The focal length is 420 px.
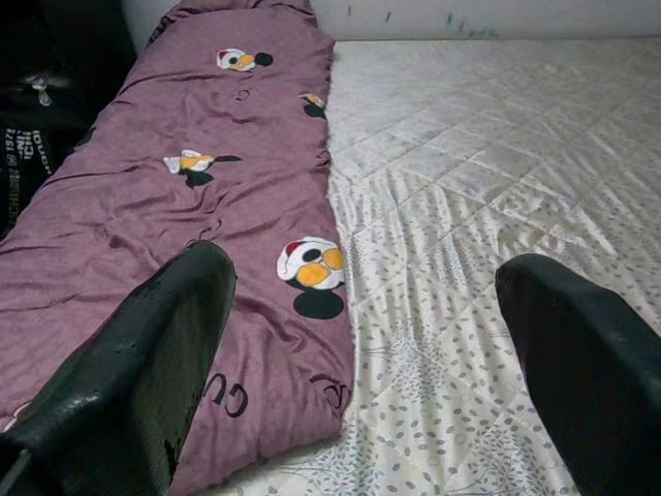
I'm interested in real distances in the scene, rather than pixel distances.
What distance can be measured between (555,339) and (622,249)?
601 millimetres

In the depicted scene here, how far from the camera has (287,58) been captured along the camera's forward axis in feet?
3.474

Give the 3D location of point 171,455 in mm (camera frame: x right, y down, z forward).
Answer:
(-27, 36, 72)

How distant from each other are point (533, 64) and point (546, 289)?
1250 millimetres

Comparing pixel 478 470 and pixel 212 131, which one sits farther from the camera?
pixel 212 131

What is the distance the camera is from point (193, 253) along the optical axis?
0.088 m

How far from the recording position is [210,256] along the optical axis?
0.291ft

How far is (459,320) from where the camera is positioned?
1.598 ft

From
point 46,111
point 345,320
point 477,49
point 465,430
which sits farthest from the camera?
point 477,49

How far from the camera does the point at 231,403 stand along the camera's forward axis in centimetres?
34.5

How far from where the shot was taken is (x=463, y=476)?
0.363 m

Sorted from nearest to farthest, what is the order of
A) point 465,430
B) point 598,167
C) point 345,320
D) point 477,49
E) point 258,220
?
point 465,430 → point 345,320 → point 258,220 → point 598,167 → point 477,49

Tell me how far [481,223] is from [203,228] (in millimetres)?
400

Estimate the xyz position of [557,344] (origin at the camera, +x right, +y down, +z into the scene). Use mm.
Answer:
(42, 19, 79)

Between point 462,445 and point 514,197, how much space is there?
0.417m

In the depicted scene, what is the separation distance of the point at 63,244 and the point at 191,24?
0.794 m

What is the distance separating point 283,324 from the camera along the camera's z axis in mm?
443

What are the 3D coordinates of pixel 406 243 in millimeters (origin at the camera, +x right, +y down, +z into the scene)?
(104, -2, 588)

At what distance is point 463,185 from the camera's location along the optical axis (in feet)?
2.272

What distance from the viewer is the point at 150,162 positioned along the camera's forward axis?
28.52 inches

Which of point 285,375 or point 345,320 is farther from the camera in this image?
point 345,320

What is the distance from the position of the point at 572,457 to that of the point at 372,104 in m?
0.926

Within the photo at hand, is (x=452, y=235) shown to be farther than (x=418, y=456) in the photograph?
Yes
